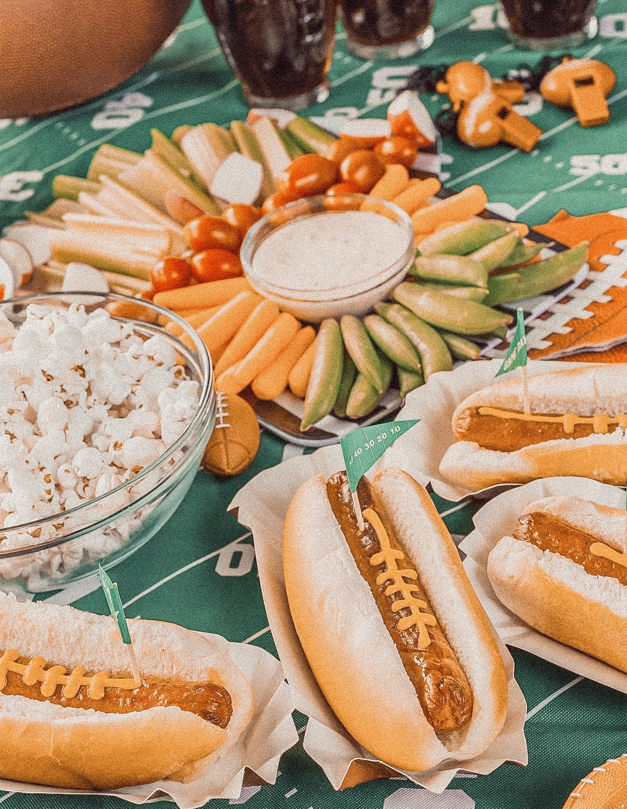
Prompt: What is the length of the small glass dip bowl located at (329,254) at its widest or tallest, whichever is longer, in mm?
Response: Around 108 mm, longest side.

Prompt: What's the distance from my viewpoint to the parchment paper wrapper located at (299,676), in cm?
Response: That's 53.8 cm.

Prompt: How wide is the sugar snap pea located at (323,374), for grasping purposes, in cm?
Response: It's about 1.7 cm across.

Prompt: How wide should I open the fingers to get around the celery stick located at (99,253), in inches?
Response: I'd say 0.8 in.

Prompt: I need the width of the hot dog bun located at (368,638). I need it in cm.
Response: Around 8.0 cm across.

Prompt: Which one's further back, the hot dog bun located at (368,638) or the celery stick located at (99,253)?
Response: It's the celery stick.

